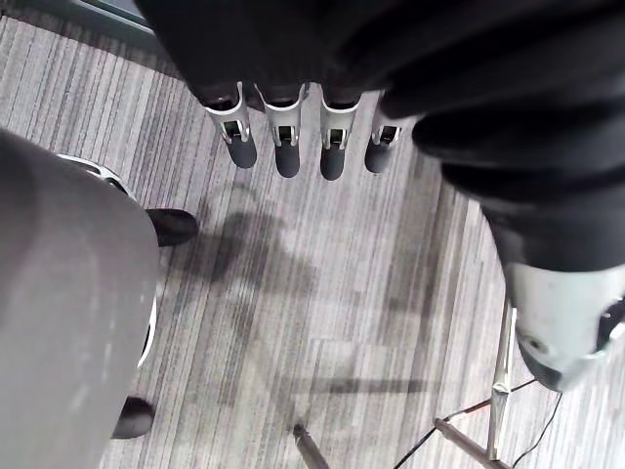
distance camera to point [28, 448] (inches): 4
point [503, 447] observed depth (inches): 37
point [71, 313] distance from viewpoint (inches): 5
